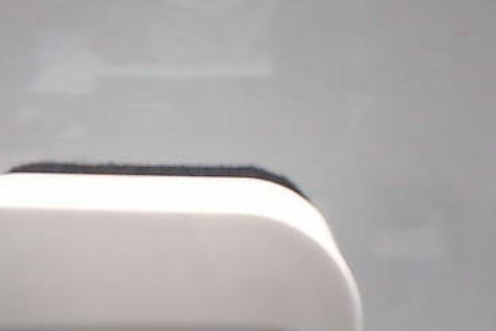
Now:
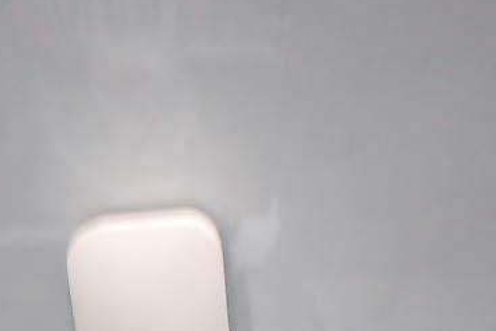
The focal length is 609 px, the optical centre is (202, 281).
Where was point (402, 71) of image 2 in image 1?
out of view
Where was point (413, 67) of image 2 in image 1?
out of view
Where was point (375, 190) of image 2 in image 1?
out of view
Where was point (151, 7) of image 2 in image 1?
out of view
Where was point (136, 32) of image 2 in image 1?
out of view
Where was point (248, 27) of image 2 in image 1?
out of view
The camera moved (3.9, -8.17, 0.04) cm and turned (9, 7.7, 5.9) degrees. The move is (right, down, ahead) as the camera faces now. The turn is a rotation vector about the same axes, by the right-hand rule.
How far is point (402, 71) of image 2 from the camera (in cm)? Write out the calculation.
In image 1: out of view, so can't triangulate
Estimated depth ~ 22.3 cm
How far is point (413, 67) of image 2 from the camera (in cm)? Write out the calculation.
In image 1: out of view, so can't triangulate
Estimated depth ~ 22.3 cm
